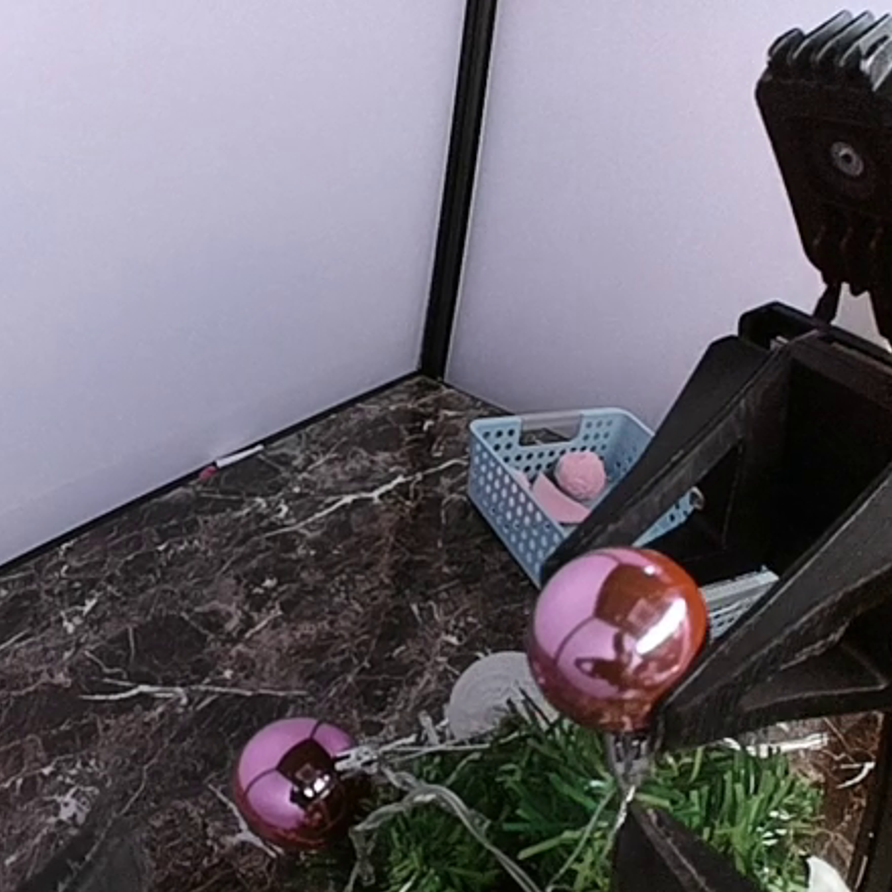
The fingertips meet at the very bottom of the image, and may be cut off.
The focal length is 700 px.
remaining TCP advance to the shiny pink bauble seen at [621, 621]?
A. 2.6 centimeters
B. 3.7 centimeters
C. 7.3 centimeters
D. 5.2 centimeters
B
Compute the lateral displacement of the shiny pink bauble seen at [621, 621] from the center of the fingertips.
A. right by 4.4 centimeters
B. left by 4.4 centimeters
A
